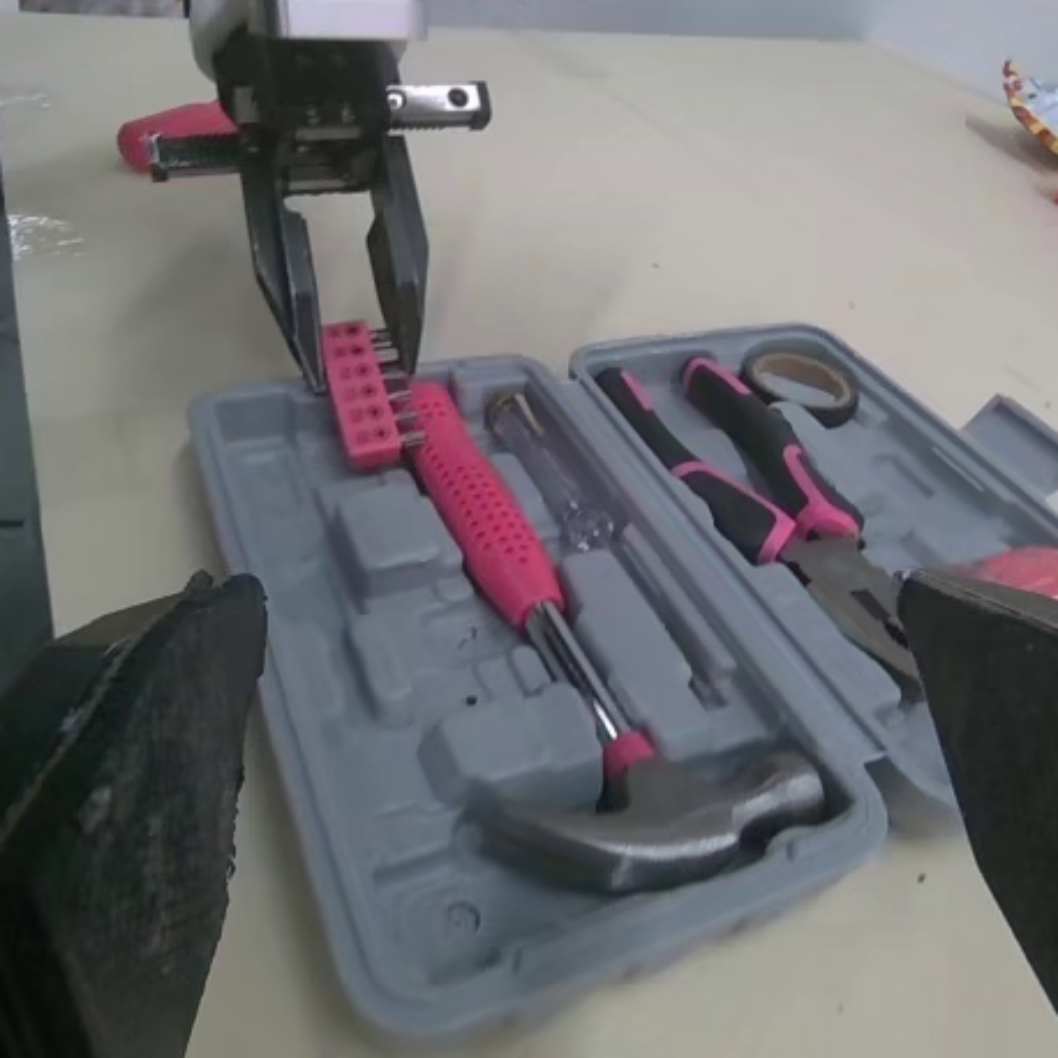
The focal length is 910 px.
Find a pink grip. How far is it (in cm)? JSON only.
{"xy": [504, 550], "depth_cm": 23.8}
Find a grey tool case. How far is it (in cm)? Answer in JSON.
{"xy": [407, 705], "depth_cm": 20.7}
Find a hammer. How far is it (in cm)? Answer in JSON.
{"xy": [668, 828], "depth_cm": 18.3}
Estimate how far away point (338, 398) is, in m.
0.271
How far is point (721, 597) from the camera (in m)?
0.239
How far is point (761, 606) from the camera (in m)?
0.243
